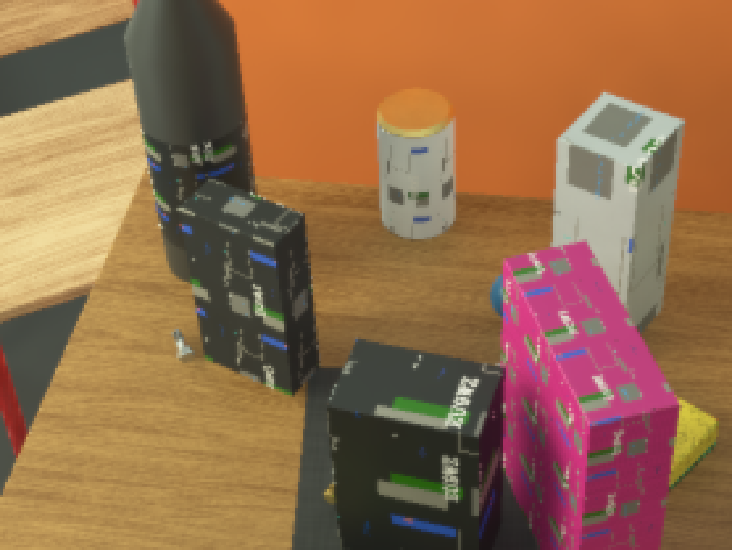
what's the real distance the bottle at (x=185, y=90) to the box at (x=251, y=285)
around 6.4 inches
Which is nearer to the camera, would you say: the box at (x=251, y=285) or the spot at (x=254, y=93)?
the box at (x=251, y=285)
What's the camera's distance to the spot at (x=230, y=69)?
around 48.4 inches
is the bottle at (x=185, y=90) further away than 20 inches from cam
yes
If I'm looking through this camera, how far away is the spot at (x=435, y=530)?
around 42.2 inches
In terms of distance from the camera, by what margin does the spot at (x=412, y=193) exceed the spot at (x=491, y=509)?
around 10.0 inches
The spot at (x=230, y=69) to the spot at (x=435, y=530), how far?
around 15.9 inches
